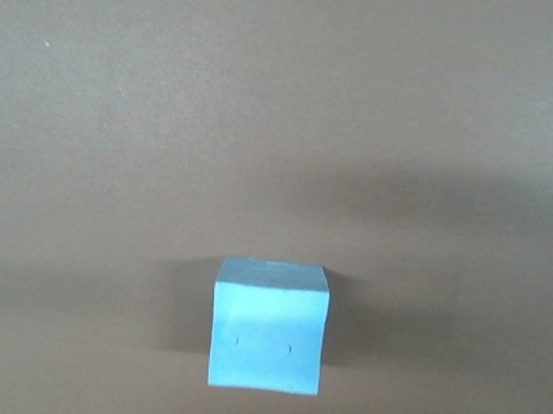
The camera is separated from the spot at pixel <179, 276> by 337 mm.
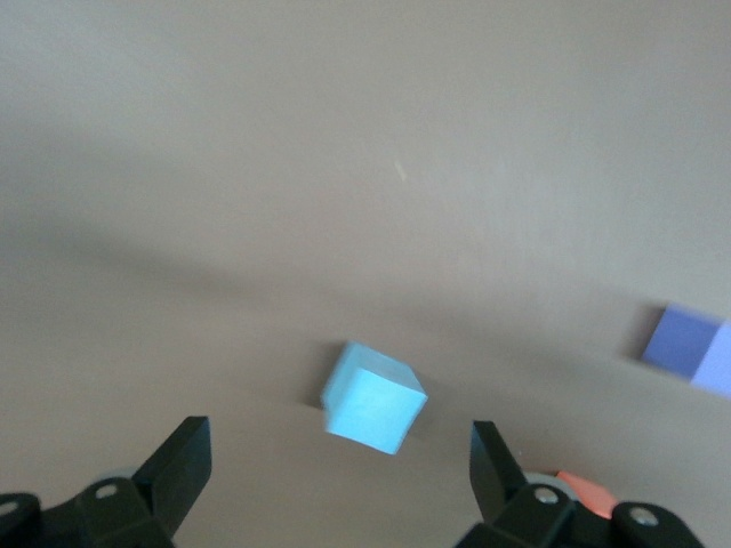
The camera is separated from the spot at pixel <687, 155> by 404 mm.
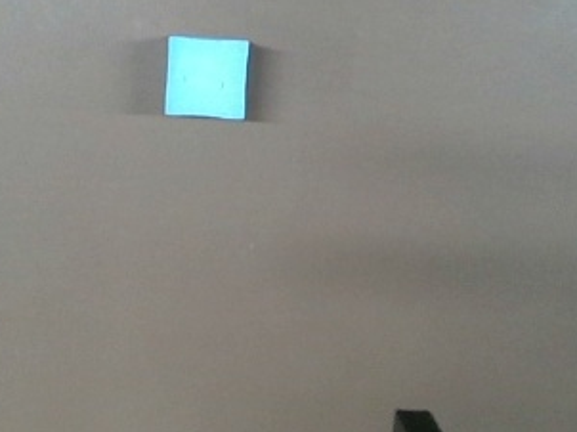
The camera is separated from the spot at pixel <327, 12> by 604 mm.
